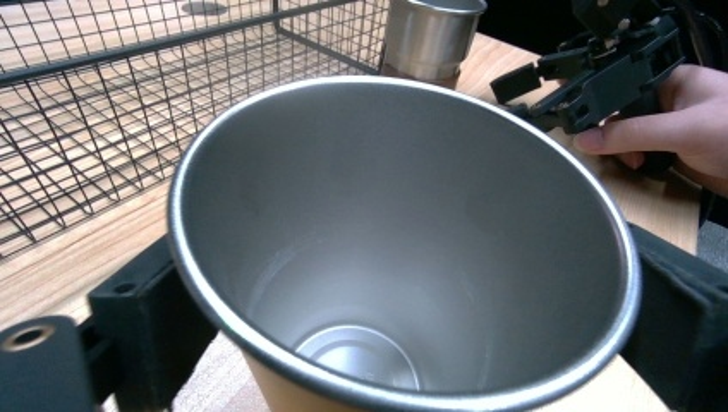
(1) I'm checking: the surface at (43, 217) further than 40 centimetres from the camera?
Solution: no
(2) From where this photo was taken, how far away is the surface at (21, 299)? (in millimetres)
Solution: 158 millimetres or so.
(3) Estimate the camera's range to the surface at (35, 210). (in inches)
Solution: Close to 7.5 inches.
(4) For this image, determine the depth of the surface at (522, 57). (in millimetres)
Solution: That's 457 millimetres.
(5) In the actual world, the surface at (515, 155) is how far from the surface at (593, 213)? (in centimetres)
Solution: Estimated: 2.2 centimetres.
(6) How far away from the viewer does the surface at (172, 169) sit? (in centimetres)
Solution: I'd estimate 22.7 centimetres.
